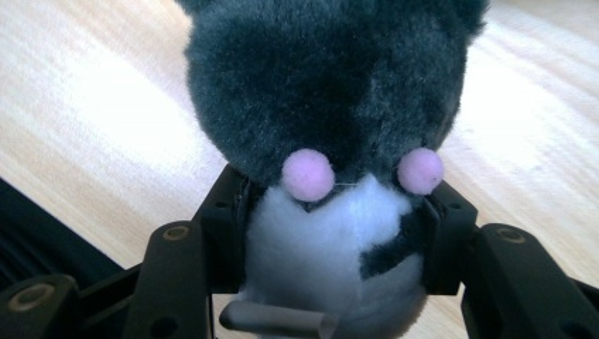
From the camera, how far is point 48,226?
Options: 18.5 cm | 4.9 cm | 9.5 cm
18.5 cm
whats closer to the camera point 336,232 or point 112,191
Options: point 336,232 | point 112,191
point 336,232
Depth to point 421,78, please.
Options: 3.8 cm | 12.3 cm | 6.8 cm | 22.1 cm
6.8 cm
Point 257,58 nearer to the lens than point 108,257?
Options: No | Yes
Yes
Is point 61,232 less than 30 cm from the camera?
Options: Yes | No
Yes
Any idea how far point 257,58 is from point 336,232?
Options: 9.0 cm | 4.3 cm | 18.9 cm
4.3 cm
